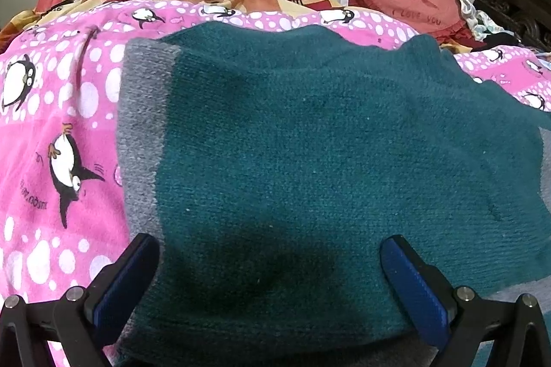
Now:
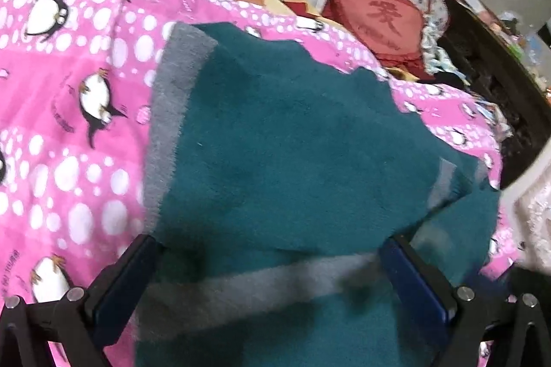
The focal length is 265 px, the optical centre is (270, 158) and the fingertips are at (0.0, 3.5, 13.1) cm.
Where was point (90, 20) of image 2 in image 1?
[54, 71]
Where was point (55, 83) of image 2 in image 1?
[28, 153]
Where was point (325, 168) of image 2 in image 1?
[397, 175]
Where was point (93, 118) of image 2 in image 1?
[65, 187]
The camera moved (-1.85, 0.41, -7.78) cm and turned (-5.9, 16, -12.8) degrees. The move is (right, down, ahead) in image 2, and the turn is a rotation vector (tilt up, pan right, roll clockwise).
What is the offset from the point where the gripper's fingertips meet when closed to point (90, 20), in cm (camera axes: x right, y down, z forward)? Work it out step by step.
In image 1: (54, 71)
Lens distortion: too large to triangulate
Estimated depth ≈ 16.0 cm
Right of the camera ≈ -15.0 cm
Down from the camera ≈ -11.6 cm
From the fingertips = (right, down, depth) − fingertips = (-15.0, -11.6, 16.0) − (0.0, 3.5, 13.1) = (-15.0, -15.1, 2.9) cm
Between the fingers? no
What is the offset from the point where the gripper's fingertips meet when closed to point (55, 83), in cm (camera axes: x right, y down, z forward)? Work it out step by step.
In image 1: (28, 153)
Lens distortion: too large to triangulate
Estimated depth ≈ 14.6 cm
Right of the camera ≈ -16.4 cm
Down from the camera ≈ -5.7 cm
From the fingertips = (right, down, depth) − fingertips = (-16.4, -5.7, 14.6) − (0.0, 3.5, 13.1) = (-16.4, -9.2, 1.5) cm
Between the fingers? no
